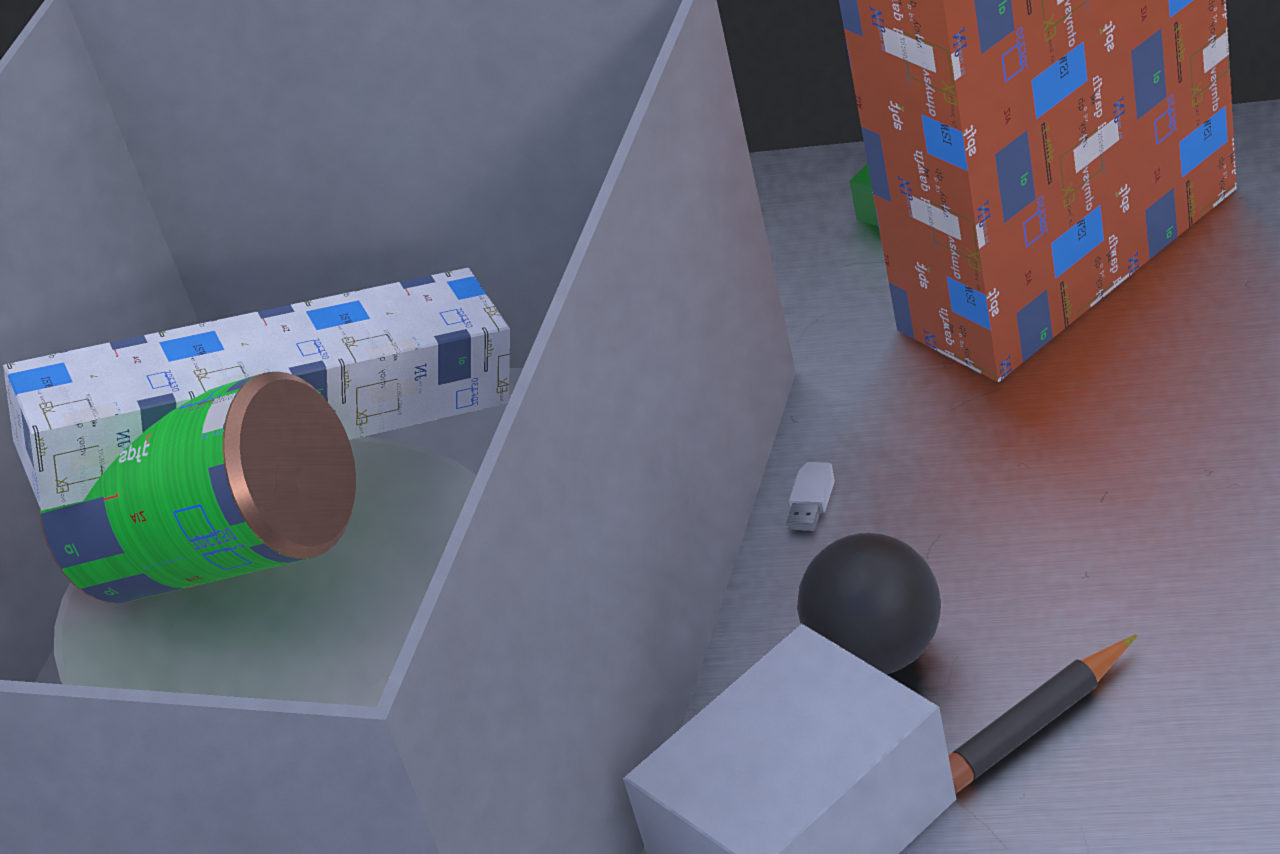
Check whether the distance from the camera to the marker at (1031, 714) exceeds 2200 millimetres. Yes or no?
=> no
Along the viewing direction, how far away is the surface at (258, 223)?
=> about 1185 millimetres
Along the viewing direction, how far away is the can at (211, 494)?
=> about 963 millimetres
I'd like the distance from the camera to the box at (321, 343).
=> about 1022 millimetres
